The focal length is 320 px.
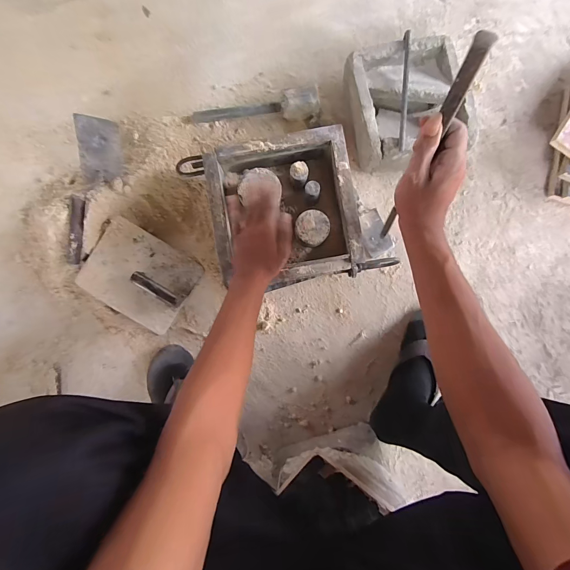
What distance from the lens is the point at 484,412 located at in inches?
12.49

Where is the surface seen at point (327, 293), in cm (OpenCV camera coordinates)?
(8.9, 1.8, 66.3)

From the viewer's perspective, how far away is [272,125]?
2.235 ft

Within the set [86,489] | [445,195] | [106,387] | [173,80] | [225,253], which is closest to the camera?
[86,489]

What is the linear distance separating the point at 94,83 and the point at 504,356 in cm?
95.8

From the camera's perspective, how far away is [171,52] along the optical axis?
0.732 metres

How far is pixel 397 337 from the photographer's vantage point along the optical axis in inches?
25.71

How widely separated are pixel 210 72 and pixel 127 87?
0.661 ft

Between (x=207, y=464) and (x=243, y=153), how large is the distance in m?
0.471

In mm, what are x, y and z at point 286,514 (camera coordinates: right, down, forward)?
(2, 316, 441)

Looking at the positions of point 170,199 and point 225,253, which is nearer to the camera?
point 225,253

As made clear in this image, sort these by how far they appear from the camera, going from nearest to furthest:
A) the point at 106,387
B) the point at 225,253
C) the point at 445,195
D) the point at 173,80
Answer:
the point at 445,195 < the point at 225,253 < the point at 106,387 < the point at 173,80

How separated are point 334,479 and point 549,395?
1.557ft

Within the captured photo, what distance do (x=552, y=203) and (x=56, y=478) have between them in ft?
2.864

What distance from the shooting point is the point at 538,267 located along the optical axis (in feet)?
2.132

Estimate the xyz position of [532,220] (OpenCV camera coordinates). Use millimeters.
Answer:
(506, -132, 655)

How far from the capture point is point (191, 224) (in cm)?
67.9

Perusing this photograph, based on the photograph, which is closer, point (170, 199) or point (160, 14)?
point (170, 199)

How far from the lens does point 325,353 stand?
662mm

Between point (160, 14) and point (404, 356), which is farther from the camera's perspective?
point (160, 14)

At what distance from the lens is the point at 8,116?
2.464ft

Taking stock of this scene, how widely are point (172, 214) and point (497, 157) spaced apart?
0.688 m

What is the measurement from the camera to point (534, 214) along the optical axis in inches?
25.76
